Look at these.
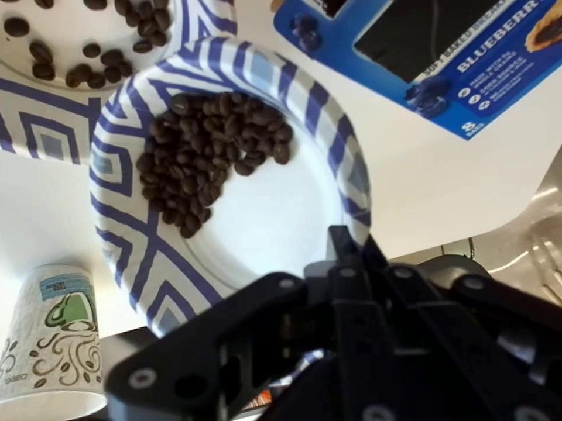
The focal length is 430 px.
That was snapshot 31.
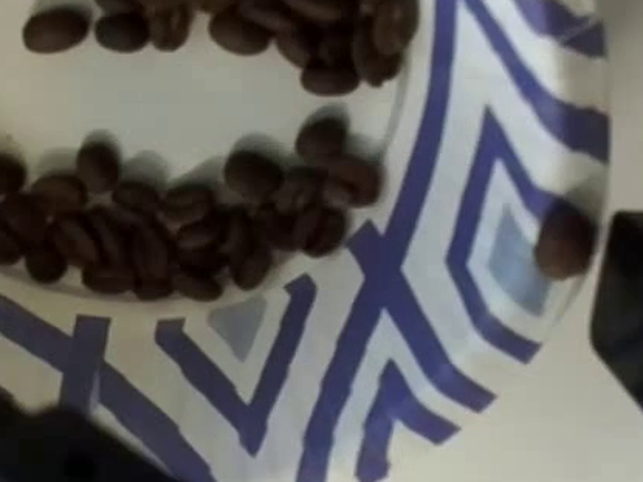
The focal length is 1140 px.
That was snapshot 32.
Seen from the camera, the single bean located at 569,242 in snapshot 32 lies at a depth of 0.156m.
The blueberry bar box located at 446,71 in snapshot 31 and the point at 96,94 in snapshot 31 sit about 0.196m from each other.
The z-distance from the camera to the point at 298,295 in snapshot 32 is 0.200m.
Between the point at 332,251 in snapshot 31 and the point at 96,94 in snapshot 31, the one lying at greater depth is the point at 96,94 in snapshot 31.
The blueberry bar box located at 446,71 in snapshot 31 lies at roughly 0.237m from the camera.
